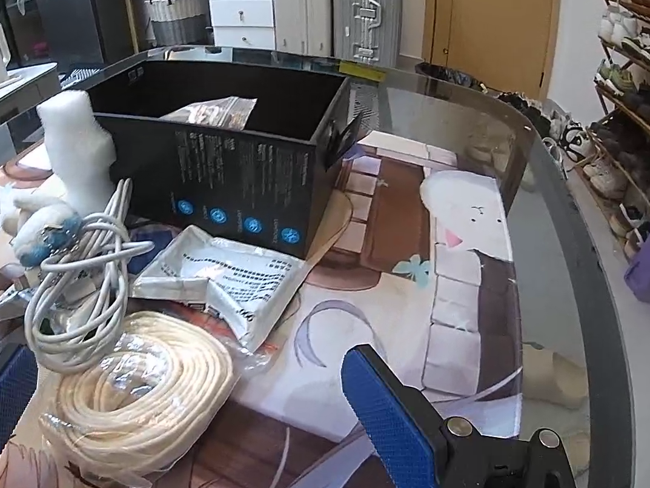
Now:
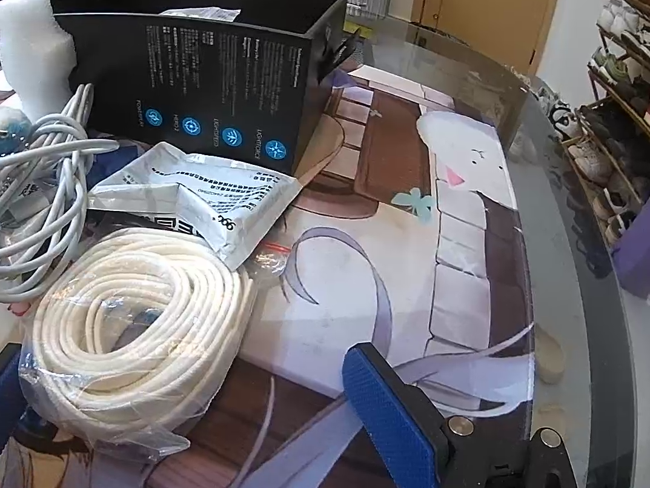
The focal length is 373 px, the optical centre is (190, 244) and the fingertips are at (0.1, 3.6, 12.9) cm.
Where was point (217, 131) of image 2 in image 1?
[240, 220]
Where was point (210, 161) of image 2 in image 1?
[233, 247]
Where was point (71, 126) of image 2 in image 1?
[113, 224]
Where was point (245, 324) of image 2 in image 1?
[266, 387]
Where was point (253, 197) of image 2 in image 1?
[269, 287]
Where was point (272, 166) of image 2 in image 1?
[286, 250]
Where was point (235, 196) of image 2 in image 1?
[254, 283]
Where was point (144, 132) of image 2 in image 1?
[176, 218]
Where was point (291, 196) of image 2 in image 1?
[301, 278]
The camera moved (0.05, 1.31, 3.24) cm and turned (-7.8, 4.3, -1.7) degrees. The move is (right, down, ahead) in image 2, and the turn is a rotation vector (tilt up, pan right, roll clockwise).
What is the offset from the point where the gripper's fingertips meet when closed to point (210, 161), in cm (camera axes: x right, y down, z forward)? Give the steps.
Same point in image 1: (233, 247)
Lens distortion: small
Corrected for the turn = (233, 247) rotated by (7.8, -4.3, 1.7) degrees = (206, 197)
Disparity in y = 197 - 161 = 36 px
Pixels from centre = 197 - 244 = -47 px
Depth = (focal length · move down - pixels from centre · move ahead) / disparity = (373 · 1.31 - (-47) · 3.24) / 36 = (488.63 - (-152.28)) / 36 = 640.91 / 36 = 17.8 cm
Right of the camera = (x - centre x) · depth / focal length = (210 - 190) · 17.8 / 373 = 1.0 cm
Down from the camera = (y - centre y) · depth / focal length = (161 - 244) · 17.8 / 373 = -4.0 cm
From the fingertips = (right, down, depth) - fingertips = (1.0, -4.0, 17.8) - (0.1, 3.6, 12.9) = (0.9, -7.6, 4.9) cm
Is that point where the fingertips would close? no
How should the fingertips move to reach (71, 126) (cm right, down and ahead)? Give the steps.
Same point in image 1: (113, 224)
Lens distortion: too large to triangulate
Estimated depth ≈ 14.1 cm
Right of the camera ≈ -4.9 cm
Down from the camera ≈ -4.8 cm
From the fingertips = (right, down, depth) - fingertips = (-4.9, -4.8, 14.1) - (0.1, 3.6, 12.9) = (-5.0, -8.4, 1.2) cm
Is that point where the fingertips would close? no
